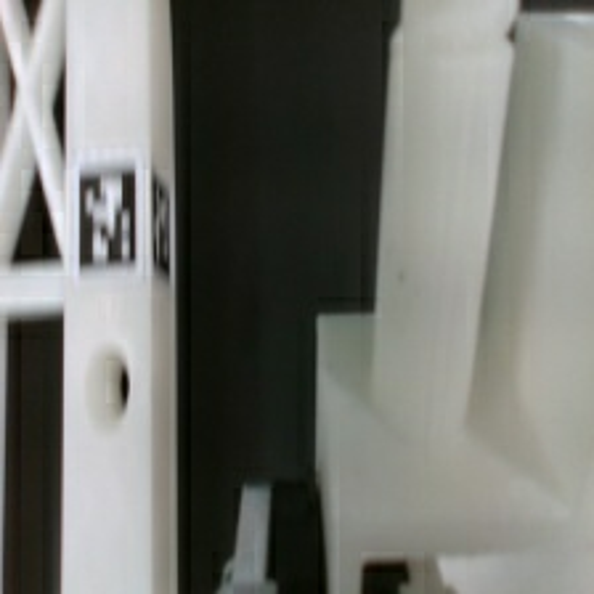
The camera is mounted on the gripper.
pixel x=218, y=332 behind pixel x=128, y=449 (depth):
33mm
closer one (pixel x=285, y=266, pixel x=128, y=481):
pixel x=128, y=481
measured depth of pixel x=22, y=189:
166mm
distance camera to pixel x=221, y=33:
182mm
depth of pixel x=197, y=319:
175mm
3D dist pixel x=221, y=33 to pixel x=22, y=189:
87mm
